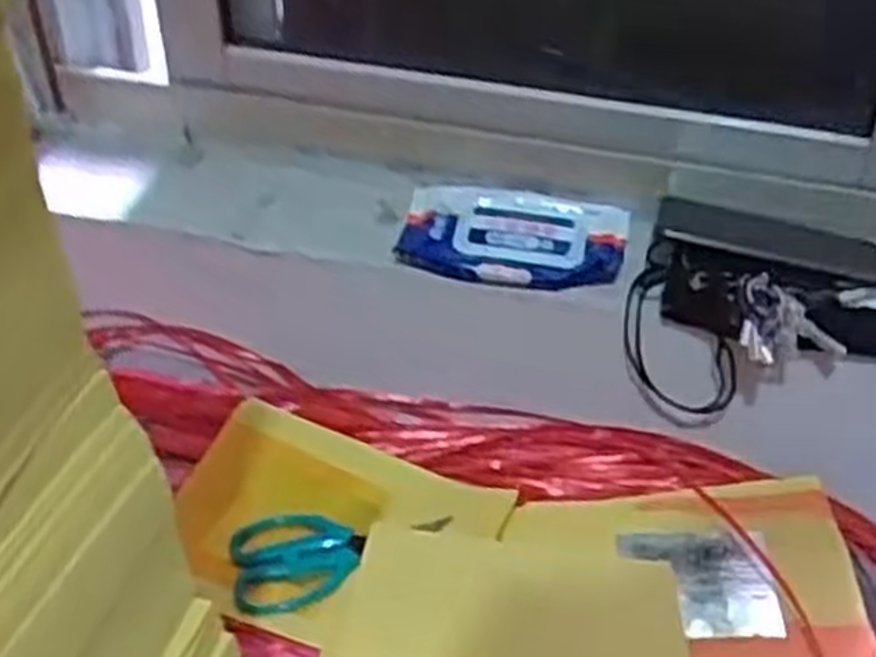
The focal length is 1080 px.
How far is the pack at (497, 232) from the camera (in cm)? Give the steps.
Endpoints: (401, 227), (626, 253)
Physical size: about 17.3 cm
Size in pixels = sqrt((626 - 401)^2 + (253 - 227)^2) = 226 px
Distance from the camera = focal length * physical size / size in pixels = 1080 * 17.3 / 226 = 82.7 cm
